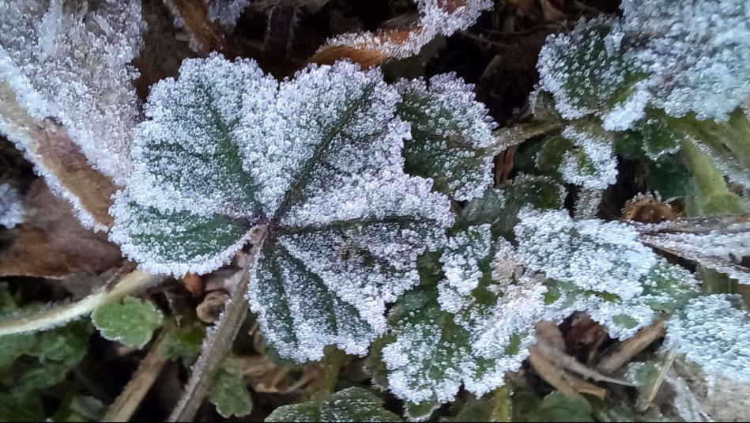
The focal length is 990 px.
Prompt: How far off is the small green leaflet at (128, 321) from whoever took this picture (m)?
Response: 0.141 m

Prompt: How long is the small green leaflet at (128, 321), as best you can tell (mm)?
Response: 10 mm

